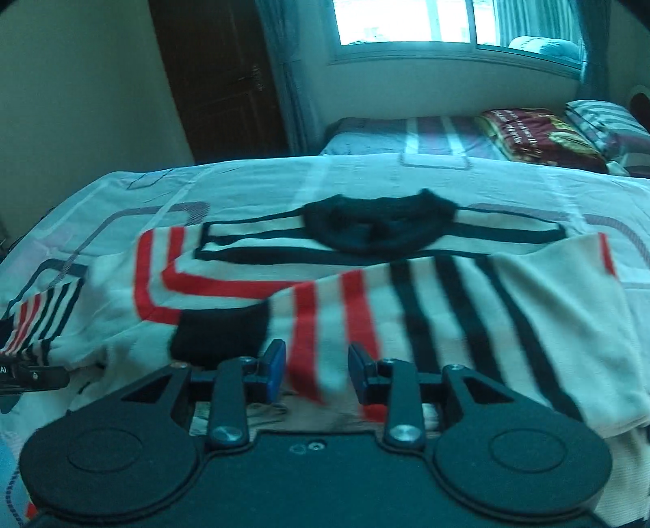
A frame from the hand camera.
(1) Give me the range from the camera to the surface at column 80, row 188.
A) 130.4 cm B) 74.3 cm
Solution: A
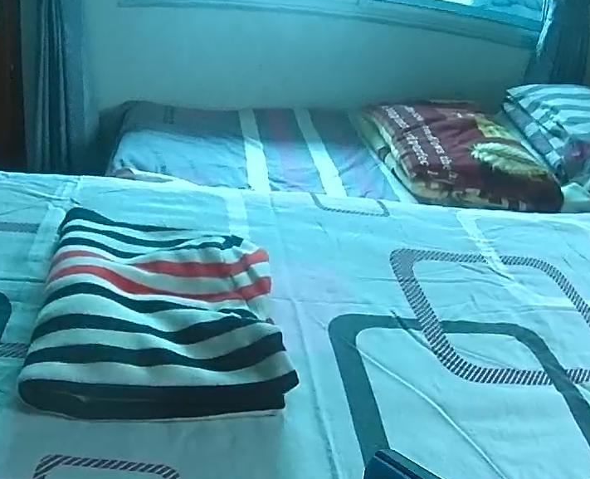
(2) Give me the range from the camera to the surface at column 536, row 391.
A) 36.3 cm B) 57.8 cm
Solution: B
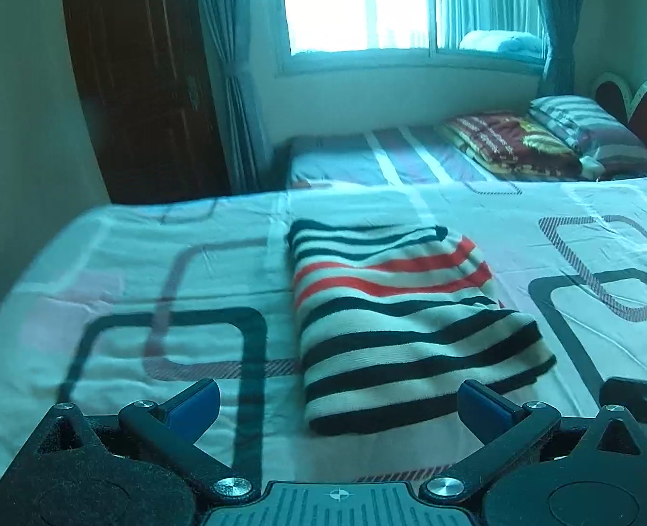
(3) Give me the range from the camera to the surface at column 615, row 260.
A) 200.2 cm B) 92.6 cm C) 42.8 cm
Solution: C
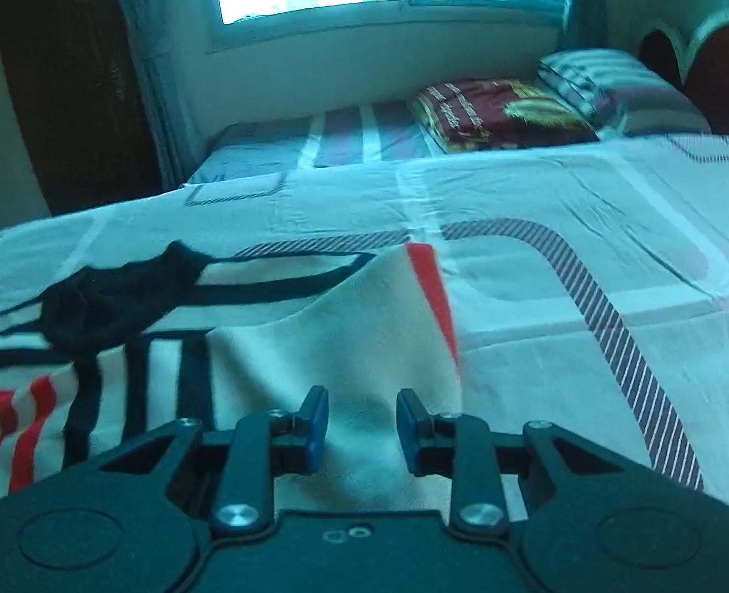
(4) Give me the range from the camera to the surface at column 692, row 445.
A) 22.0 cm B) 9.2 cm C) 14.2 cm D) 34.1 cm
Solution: C
